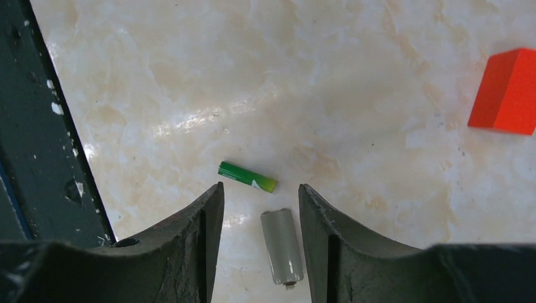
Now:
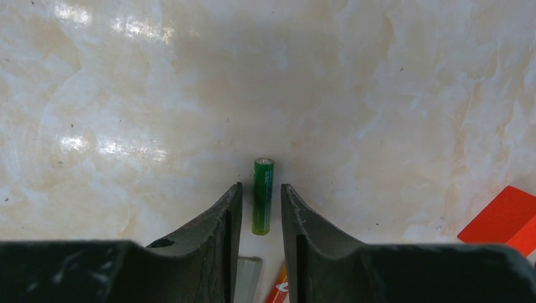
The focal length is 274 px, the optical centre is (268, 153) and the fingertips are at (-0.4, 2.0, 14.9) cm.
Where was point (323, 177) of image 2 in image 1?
[301, 124]
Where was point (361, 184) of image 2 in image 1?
[336, 117]
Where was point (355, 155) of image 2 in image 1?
[316, 97]
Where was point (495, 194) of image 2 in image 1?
[481, 69]
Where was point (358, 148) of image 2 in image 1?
[315, 91]
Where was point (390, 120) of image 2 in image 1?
[329, 59]
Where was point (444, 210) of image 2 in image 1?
[433, 107]
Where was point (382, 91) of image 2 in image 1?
[309, 43]
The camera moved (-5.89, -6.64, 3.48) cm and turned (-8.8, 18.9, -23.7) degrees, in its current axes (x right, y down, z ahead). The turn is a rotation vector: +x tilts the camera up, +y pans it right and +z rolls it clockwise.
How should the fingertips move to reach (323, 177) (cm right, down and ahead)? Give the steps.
Match in image 1: (301, 124)
Lens distortion: small
With the camera's turn undone = (301, 124) rotated by (8.8, -18.9, 23.7) degrees = (230, 78)
Parallax in y = 78 - 177 = -99 px
Pixels from centre = 78 - 153 = -75 px
Depth = (focal length * move down - pixels from centre * move ahead) / parallax = (274 * (-6.64) - (-75) * 3.48) / (-99) = (-1819.36 - (-261)) / (-99) = -1558.36 / (-99) = 15.7 cm
Right of the camera = (x - centre x) * depth / focal length = (323 - 268) * 15.7 / 274 = 3.2 cm
Down from the camera = (y - centre y) * depth / focal length = (177 - 153) * 15.7 / 274 = 1.4 cm
Offset = (right, down, depth) - fingertips = (3.2, 1.4, 15.7) - (-0.4, 2.0, 14.9) = (3.6, -0.6, 0.8) cm
Between the fingers? maybe
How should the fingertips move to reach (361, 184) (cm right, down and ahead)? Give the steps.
Match in image 1: (336, 117)
Lens distortion: small
With the camera's turn undone = (336, 117) rotated by (8.8, -18.9, 23.7) degrees = (264, 88)
Parallax in x = 264 - 361 = -97 px
Pixels from centre = 264 - 268 = -4 px
Depth = (focal length * move right - pixels from centre * move ahead) / parallax = (274 * (-5.89) - (-4) * 3.48) / (-97) = (-1613.86 - (-13.92)) / (-97) = -1599.94 / (-97) = 16.5 cm
Right of the camera = (x - centre x) * depth / focal length = (361 - 268) * 16.5 / 274 = 5.6 cm
Down from the camera = (y - centre y) * depth / focal length = (184 - 153) * 16.5 / 274 = 1.9 cm
Offset = (right, down, depth) - fingertips = (5.6, 1.9, 16.5) - (-0.4, 2.0, 14.9) = (6.0, -0.1, 1.6) cm
Between the fingers? no
